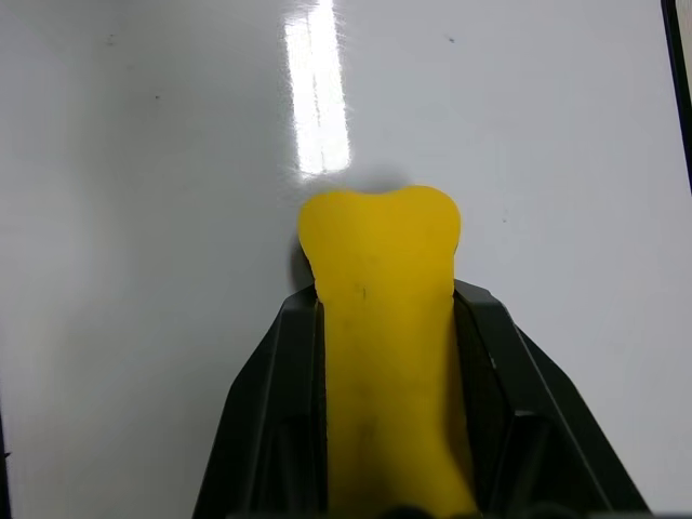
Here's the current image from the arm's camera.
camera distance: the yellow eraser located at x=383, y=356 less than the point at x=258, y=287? yes
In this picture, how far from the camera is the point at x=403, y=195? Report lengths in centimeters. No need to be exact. 9 centimeters
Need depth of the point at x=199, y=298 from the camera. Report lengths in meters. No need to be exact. 0.10 meters
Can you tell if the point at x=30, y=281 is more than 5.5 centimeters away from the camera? yes
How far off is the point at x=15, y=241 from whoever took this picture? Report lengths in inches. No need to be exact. 4 inches
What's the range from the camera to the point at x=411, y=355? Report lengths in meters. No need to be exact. 0.08 meters
